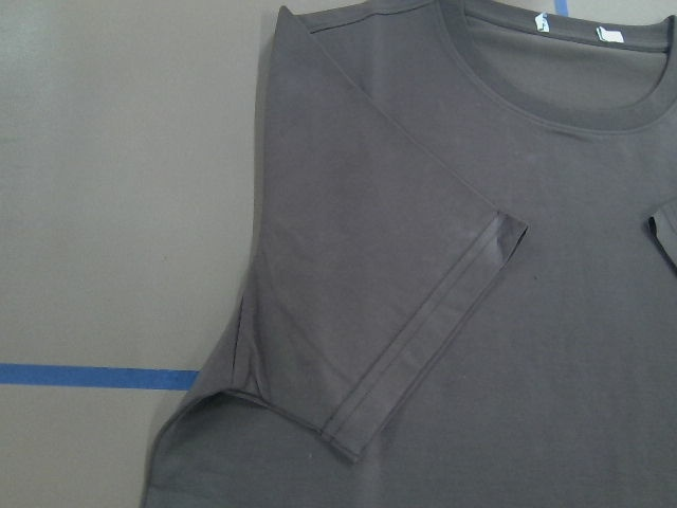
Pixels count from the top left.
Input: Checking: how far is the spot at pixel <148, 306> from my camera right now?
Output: 268 mm.
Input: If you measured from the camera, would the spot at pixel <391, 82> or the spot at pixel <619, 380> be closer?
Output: The spot at pixel <619, 380>.
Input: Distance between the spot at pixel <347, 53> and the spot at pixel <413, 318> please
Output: 186 mm.
